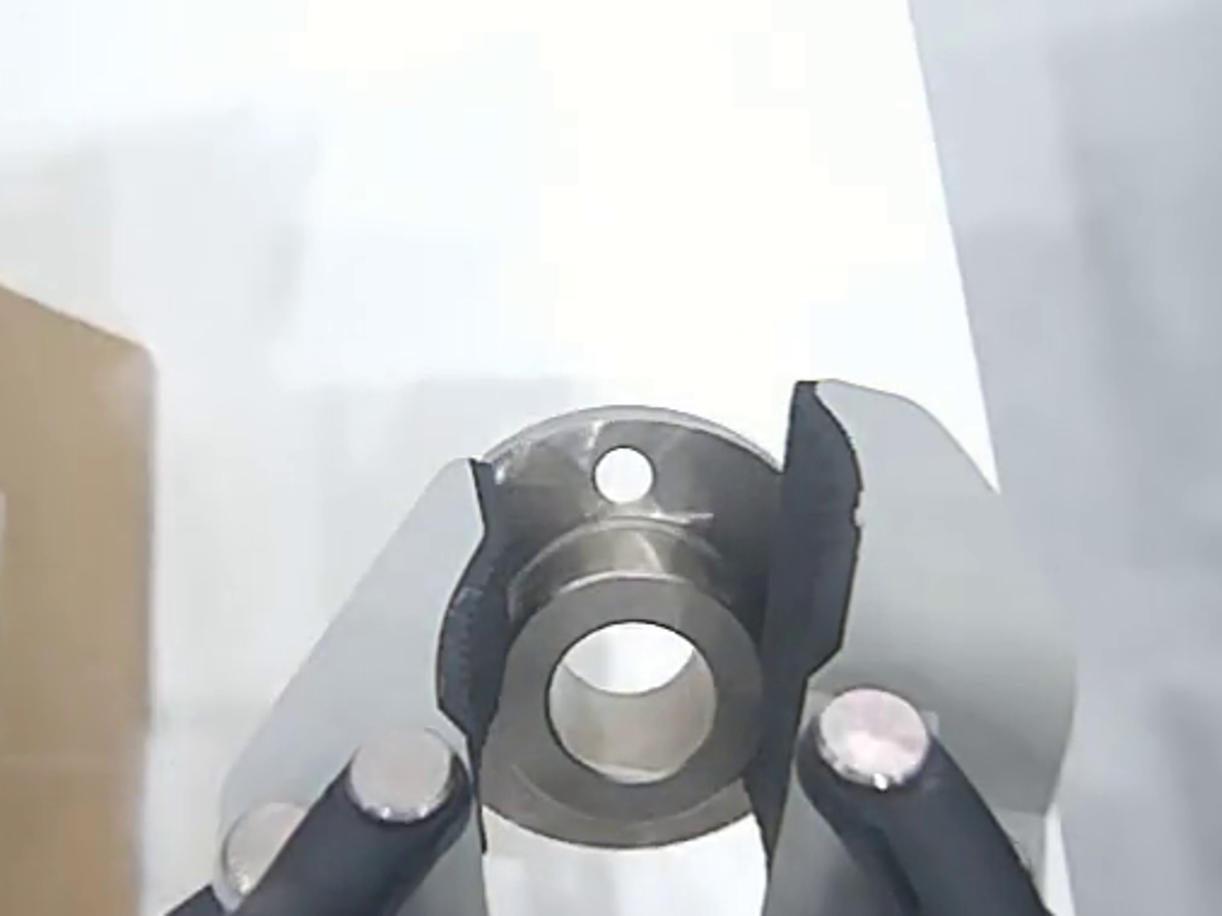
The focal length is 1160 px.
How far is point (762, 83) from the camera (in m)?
0.32
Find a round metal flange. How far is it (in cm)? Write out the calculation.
Pixel: (635, 519)
Opposite edges: (622, 847), (635, 409)
Size in the image = √((635 - 622)² + (847 - 409)²) = 438 px
True size ≈ 5.0 cm
Depth = focal length × true size / size in the image = 1160 × 5.0 / 438 = 13.2 cm
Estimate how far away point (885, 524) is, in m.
0.10
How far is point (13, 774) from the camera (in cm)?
27.6
